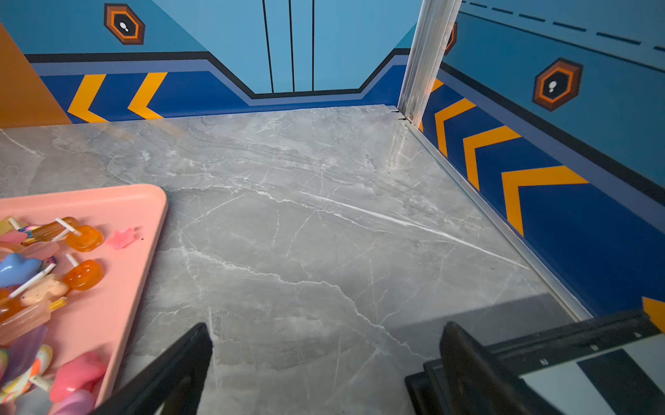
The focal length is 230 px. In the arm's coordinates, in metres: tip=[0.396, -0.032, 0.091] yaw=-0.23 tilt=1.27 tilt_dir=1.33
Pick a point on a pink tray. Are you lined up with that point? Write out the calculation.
Pink tray: pixel (91, 324)
Where the gripper would land if lowered vertically: (321, 382)
Gap right in the picture: about -0.164 m
Gap up in the picture: about 0.028 m
Picture right, in the arm's axes = (cos(yaw), sin(yaw)) = (cos(-0.23), sin(-0.23)) = (0.974, -0.228)
Picture up, in the arm's axes = (-sin(yaw), cos(yaw)) = (0.228, 0.974)
Move = gap right * picture right + gap up * picture up = -0.164 * (0.974, -0.228) + 0.028 * (0.228, 0.974) = (-0.153, 0.065) m
New position = tip + move = (0.396, -0.032) + (-0.153, 0.065) = (0.243, 0.033) m
Distance to move = sqrt((-0.153)^2 + 0.065^2) = 0.166 m
Lined up (within 0.02 m)? 0.166 >= 0.02, so no
